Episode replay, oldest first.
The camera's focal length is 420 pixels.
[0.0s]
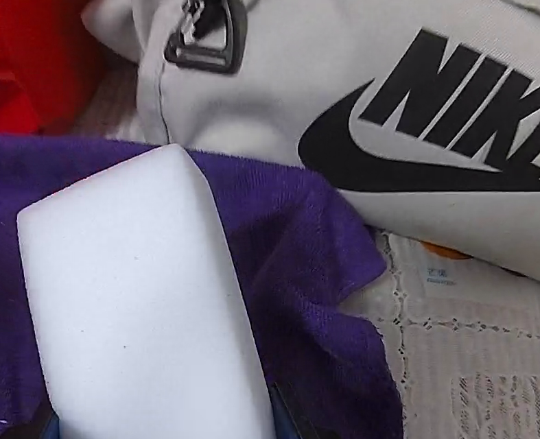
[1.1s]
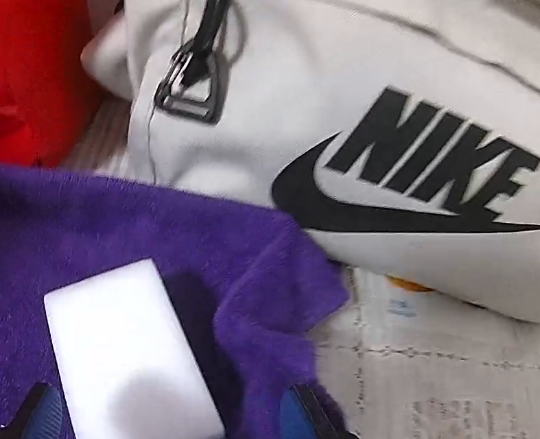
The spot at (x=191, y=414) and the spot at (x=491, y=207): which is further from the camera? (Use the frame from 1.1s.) The spot at (x=491, y=207).
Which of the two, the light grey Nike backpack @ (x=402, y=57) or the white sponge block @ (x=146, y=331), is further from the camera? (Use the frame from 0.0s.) The light grey Nike backpack.
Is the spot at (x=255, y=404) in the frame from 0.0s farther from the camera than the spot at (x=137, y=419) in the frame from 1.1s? No.
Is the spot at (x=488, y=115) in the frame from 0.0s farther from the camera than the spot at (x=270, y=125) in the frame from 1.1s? No.
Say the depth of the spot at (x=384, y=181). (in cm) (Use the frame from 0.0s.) 16.8 cm.
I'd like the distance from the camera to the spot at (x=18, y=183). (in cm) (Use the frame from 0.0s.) 18.3 cm.
